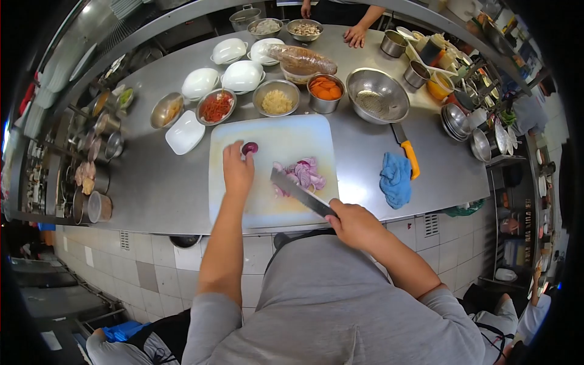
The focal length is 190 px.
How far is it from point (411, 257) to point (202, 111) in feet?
2.495

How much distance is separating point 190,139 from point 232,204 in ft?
1.222

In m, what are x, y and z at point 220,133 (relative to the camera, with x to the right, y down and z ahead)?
(-0.226, -0.172, 0.581)

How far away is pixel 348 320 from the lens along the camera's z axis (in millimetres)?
196

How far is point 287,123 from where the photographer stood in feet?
1.864

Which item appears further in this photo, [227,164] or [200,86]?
[200,86]

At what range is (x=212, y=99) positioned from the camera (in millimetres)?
610

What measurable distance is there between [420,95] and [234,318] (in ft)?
3.535

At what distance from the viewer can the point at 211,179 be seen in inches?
22.08

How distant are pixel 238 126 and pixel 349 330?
1.968ft

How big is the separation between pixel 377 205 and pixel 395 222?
103.2 cm

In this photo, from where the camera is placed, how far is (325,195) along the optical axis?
52.6cm

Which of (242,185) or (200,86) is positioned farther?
(200,86)

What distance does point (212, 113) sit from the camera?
0.604m

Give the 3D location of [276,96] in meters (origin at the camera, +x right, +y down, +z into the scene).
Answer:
(-0.042, -0.313, 0.616)

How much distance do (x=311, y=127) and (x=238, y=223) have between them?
1.186ft

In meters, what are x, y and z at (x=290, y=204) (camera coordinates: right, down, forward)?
(0.007, 0.054, 0.523)

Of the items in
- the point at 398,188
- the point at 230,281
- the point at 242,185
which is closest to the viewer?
the point at 230,281

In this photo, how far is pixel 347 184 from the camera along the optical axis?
2.017 feet

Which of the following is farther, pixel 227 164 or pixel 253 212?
pixel 253 212

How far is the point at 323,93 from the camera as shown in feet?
1.813

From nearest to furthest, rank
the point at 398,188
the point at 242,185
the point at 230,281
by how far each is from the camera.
the point at 230,281
the point at 242,185
the point at 398,188

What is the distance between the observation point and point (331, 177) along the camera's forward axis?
0.544 meters
